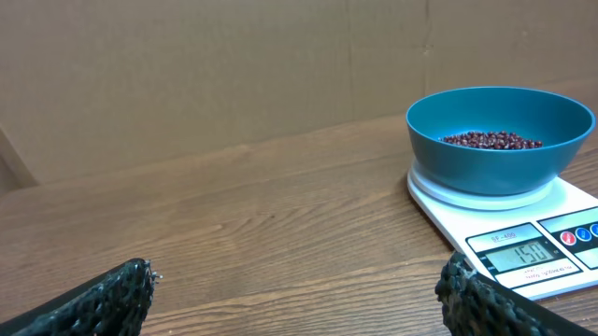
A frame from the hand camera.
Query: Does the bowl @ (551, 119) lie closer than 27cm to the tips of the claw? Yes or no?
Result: No.
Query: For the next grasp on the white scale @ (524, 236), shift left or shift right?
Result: Right.
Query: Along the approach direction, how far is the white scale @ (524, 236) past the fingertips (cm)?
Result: 15.0cm.
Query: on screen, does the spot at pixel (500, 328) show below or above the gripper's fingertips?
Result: Below.
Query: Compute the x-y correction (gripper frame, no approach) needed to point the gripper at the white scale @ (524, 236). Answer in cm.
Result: Right 20.6cm; down 10.5cm.
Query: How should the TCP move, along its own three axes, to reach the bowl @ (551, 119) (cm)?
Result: Right 27.4cm; down 2.4cm; forward 24.8cm.
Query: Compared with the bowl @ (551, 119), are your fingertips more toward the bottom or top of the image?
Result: Bottom.
